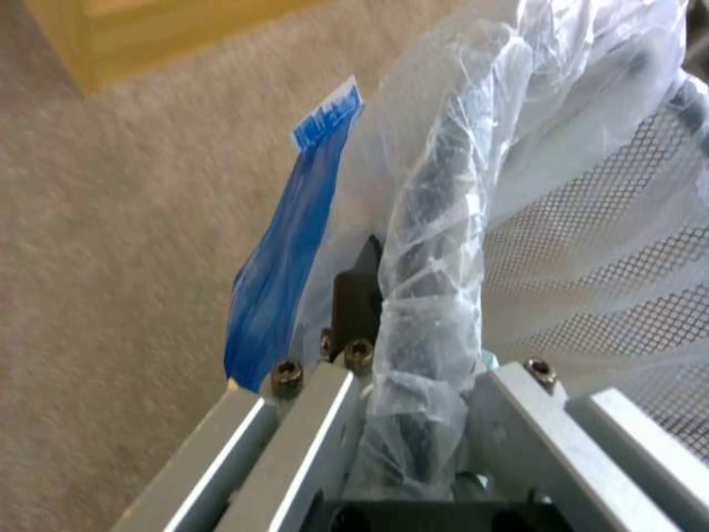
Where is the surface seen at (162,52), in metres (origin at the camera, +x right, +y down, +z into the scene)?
(-0.256, -0.213, 0.483)

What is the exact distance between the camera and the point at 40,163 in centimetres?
40.1

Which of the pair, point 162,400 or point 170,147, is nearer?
point 162,400

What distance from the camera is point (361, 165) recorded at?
132 millimetres

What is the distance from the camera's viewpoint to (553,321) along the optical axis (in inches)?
8.97

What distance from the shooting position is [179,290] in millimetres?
421

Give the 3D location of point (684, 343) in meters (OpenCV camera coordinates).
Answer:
(0.178, 0.032, 0.193)

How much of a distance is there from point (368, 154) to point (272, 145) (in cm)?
44.3

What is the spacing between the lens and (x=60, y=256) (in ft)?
1.250

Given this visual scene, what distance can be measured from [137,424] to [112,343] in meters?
0.070

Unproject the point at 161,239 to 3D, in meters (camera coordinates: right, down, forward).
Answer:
(-0.229, -0.023, 0.431)

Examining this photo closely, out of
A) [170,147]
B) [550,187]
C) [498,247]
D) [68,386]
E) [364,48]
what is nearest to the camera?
[550,187]

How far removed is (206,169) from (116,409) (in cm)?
24.3

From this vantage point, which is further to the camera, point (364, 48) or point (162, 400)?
point (364, 48)

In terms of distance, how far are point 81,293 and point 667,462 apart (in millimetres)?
465

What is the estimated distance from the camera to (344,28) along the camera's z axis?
27.32 inches

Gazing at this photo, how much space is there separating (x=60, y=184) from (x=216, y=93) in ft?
0.702

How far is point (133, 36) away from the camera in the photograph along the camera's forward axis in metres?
0.434

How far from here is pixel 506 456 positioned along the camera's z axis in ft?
0.273

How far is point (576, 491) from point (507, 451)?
0.021m

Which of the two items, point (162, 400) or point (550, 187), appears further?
point (162, 400)

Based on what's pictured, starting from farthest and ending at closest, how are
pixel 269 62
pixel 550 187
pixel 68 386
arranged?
1. pixel 269 62
2. pixel 68 386
3. pixel 550 187

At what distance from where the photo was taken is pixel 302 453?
0.236 feet
